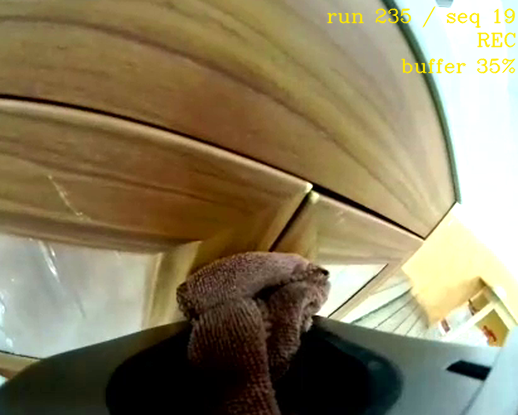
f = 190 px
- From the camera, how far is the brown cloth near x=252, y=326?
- 6.3 cm.
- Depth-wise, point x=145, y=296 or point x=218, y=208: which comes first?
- Point x=218, y=208.
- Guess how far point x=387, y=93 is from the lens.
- 6.8 cm.
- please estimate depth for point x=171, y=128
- 4.9 cm.
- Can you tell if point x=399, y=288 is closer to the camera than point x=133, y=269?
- No.
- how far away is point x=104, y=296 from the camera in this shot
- 7.9 cm.
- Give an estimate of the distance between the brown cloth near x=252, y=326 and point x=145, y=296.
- 8.1 cm.
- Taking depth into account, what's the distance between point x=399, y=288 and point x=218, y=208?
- 194.5 cm.
